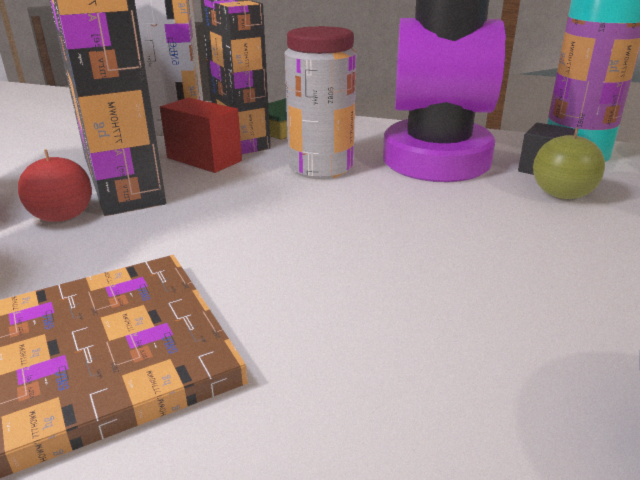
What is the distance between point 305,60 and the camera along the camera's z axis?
1.777 feet

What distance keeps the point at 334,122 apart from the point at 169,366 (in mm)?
324

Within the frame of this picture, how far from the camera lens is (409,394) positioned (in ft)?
1.09

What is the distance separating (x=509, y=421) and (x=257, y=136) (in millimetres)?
456

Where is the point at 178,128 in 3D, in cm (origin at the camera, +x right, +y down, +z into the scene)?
(-15.6, -12.3, 62.6)

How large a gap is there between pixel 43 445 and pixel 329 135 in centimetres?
38.8

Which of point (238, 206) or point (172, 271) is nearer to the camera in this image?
point (172, 271)

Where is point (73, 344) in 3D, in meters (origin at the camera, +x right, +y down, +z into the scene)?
(-0.152, 0.065, 0.350)

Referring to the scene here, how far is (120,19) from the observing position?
46.4cm

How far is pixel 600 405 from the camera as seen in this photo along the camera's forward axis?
1.063 feet

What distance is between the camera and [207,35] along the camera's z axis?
0.66m

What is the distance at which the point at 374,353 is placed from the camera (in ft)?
1.19

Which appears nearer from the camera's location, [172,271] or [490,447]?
[490,447]

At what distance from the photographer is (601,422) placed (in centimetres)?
31.3

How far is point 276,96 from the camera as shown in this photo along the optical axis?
3.71 m

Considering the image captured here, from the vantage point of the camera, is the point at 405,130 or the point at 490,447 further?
the point at 405,130

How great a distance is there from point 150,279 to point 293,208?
6.90 inches

